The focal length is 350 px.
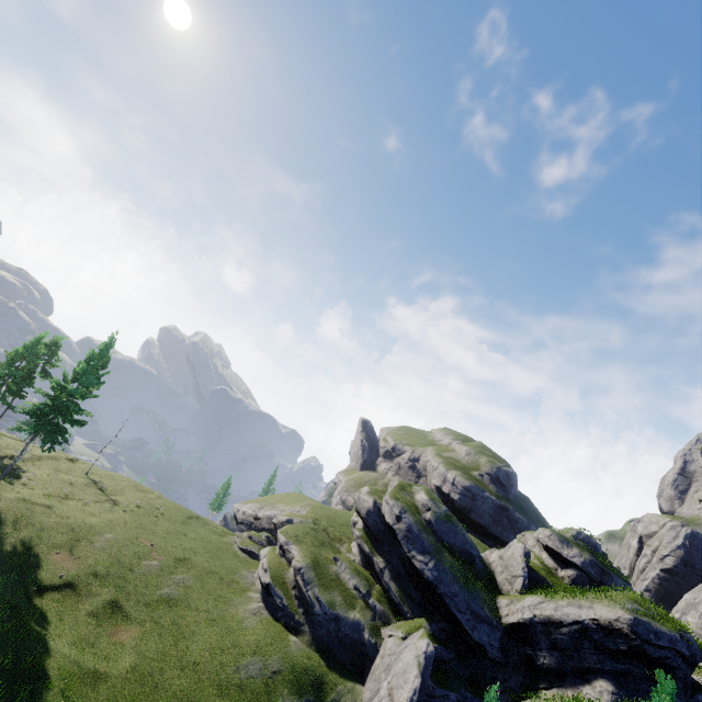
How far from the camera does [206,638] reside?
85.4 feet

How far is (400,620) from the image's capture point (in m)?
30.4

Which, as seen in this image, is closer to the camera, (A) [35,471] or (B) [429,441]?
(A) [35,471]

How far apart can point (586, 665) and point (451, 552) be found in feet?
37.3

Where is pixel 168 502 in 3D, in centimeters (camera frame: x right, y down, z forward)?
(-2442, 2032, 4694)

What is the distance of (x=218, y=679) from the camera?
23.4m

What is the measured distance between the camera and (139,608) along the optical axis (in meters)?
26.2

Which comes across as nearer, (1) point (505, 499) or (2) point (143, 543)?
(2) point (143, 543)

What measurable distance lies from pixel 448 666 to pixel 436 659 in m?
1.50

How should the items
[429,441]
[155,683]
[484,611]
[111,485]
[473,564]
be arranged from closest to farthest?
1. [155,683]
2. [484,611]
3. [473,564]
4. [111,485]
5. [429,441]

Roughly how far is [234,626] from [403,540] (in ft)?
51.3

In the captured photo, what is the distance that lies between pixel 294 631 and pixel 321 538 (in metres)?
10.1

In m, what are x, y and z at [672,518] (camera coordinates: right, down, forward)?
(51.28, 26.64, 55.91)

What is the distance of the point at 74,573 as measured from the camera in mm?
25750

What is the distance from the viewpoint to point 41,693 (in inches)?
669

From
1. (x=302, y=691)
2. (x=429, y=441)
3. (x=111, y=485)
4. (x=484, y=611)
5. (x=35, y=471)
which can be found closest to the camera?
(x=302, y=691)

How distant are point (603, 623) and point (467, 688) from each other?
1190cm

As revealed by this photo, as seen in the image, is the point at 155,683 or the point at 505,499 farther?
the point at 505,499

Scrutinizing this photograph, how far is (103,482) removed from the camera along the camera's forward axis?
4431 cm

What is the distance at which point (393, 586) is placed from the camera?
3297cm

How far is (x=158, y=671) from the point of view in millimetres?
22250

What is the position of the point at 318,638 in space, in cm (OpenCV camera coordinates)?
(-270, 2399, 2925)

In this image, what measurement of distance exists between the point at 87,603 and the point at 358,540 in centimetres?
2329
